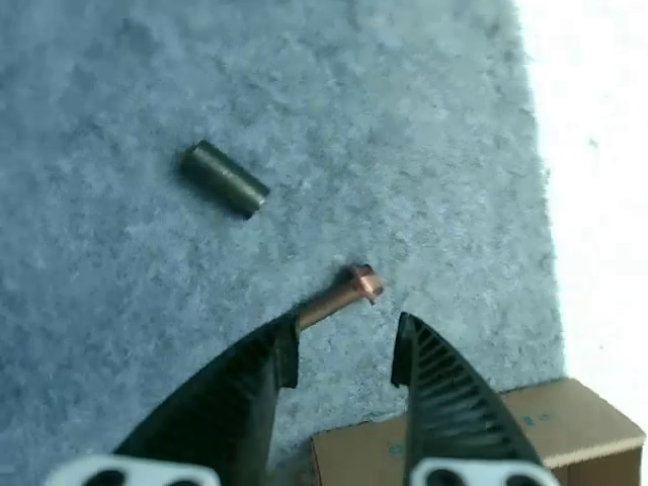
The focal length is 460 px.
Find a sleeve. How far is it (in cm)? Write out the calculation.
Pixel: (225, 180)
Endpoints: (212, 193), (235, 161)
Span in the image = √((235 − 212)² + (193 − 161)²) = 39 px
True span ≈ 1.6 cm
Depth = focal length × true span / span in the image = 460 × 1.6 / 39 = 18.9 cm
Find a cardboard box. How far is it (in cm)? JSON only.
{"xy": [555, 423], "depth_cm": 22.2}
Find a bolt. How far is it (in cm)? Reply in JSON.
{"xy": [338, 295], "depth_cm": 21.0}
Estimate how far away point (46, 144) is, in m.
0.181
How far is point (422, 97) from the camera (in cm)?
21.1
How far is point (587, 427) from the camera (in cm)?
21.7
